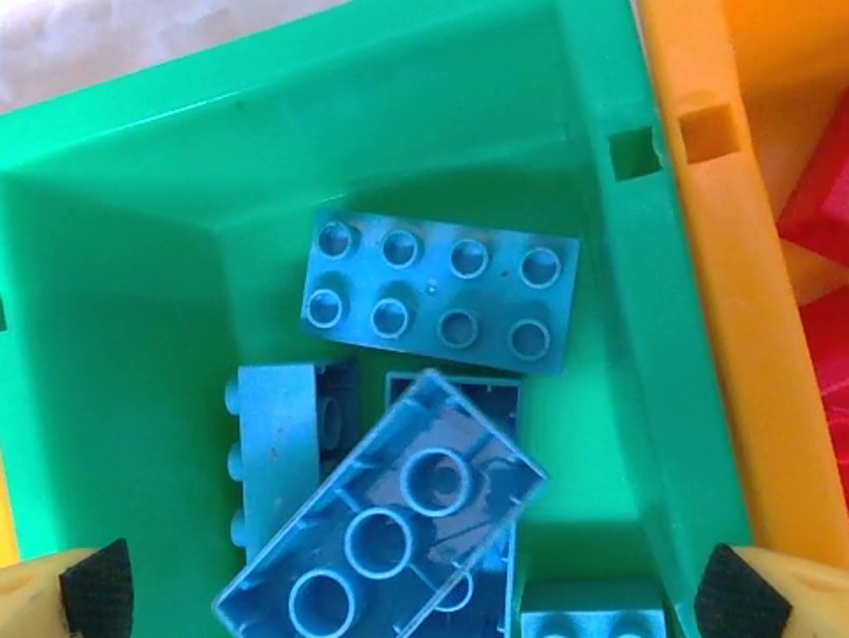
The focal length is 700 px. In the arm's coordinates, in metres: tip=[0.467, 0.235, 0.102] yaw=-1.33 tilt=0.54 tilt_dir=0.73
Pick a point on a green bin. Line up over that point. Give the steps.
Green bin: at (110, 191)
Where the gripper would land: (466, 512)
Error right in the picture ≈ -0.073 m
Error up in the picture ≈ 0.064 m
Picture right, in the arm's axes = (cos(yaw), sin(yaw)) = (cos(-1.33), sin(-1.33)) = (0.238, -0.971)
Picture up, in the arm's axes = (-sin(yaw), cos(yaw)) = (0.971, 0.238)
Move = error right * picture right + error up * picture up = -0.073 * (0.238, -0.971) + 0.064 * (0.971, 0.238) = (0.045, 0.086) m
Target = tip + move = (0.467, 0.235) + (0.045, 0.086) = (0.512, 0.321) m
Length of the move = sqrt(0.045^2 + 0.086^2) = 0.097 m
Lined up before the move (within 0.02 m)? 0.097 >= 0.02, so no
